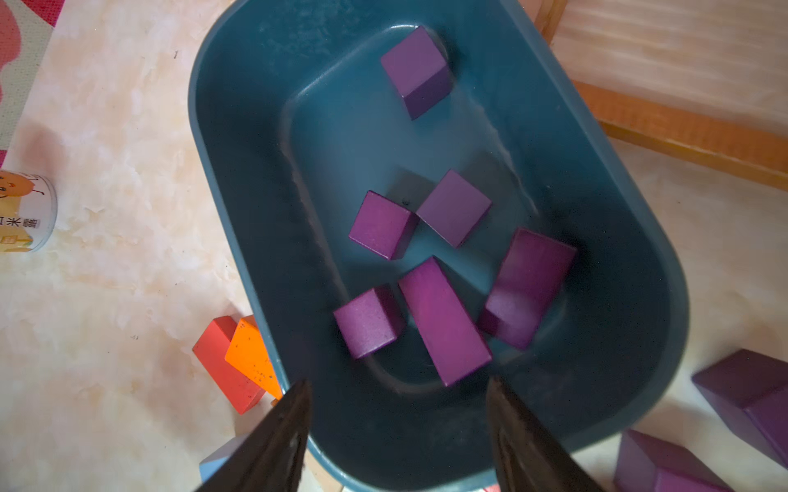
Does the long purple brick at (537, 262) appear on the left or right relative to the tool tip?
right
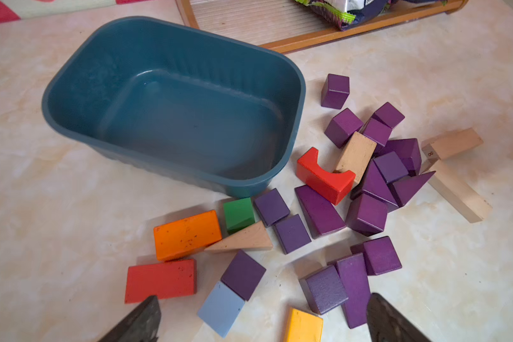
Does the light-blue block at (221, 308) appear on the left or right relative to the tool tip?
left
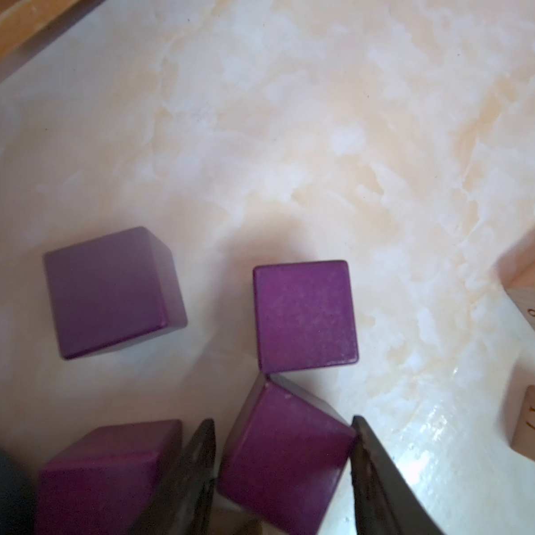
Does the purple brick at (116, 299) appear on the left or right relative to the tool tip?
left
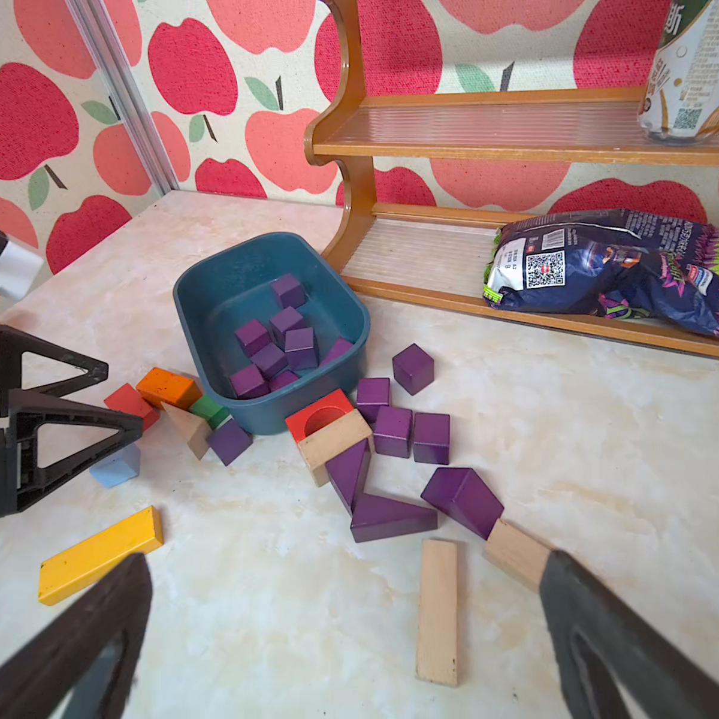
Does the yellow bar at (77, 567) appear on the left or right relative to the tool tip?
left
